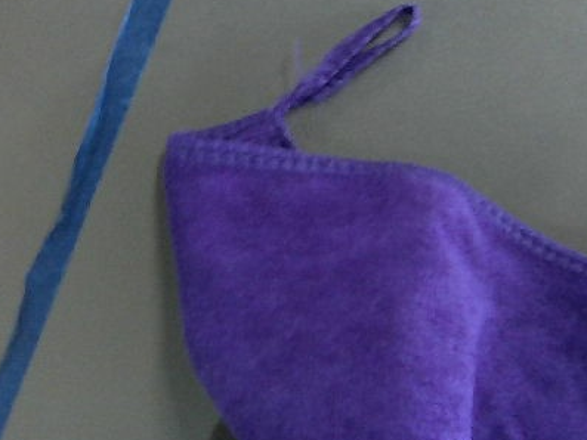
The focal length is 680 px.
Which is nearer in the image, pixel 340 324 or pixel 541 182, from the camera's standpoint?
pixel 340 324

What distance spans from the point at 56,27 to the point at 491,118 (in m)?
0.128

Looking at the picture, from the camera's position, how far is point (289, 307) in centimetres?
18.5

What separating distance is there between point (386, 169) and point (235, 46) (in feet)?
0.183

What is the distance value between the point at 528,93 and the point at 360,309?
0.276 feet

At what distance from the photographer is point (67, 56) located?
0.196m

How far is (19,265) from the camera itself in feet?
0.665

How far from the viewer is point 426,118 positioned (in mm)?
202

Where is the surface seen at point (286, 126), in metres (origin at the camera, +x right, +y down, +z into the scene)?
(-0.002, -0.027, 0.197)

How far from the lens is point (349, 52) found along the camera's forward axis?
19.7 centimetres

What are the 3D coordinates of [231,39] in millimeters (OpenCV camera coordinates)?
(-18, -52, 197)

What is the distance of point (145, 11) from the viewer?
19.5 cm

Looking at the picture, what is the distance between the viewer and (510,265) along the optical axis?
196mm

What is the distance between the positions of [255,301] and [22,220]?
0.072m

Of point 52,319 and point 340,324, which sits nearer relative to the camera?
point 340,324

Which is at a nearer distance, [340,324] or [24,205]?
[340,324]

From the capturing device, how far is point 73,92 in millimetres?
198

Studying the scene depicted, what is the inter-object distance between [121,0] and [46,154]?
0.048 m

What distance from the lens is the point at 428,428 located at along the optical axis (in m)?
0.168

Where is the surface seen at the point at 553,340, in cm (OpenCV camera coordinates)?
(7.6, 3.5, 19.6)

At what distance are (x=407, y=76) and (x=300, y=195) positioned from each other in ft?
0.158
